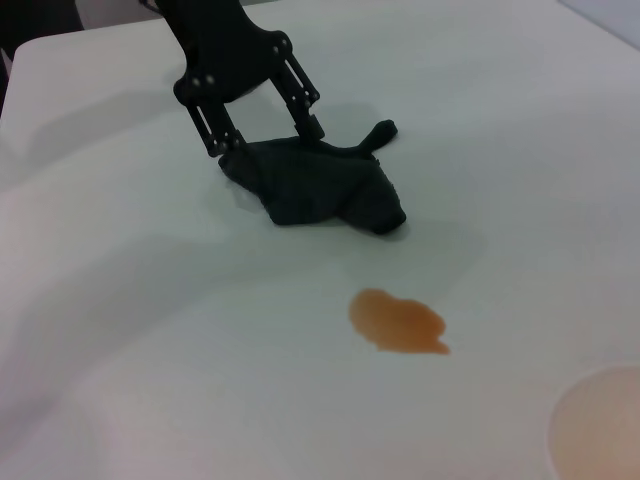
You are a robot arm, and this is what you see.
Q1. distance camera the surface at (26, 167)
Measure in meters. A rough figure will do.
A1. Roughly 0.47 meters.

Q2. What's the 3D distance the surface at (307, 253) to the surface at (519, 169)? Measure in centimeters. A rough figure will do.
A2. Roughly 18 centimeters.

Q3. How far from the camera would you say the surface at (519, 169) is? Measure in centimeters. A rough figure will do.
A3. Roughly 45 centimeters.

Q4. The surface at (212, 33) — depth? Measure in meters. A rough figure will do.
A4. Roughly 0.35 meters.

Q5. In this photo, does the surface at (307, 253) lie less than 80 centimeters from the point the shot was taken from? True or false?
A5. True.

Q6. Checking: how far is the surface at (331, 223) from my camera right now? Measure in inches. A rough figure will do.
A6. Roughly 16 inches.

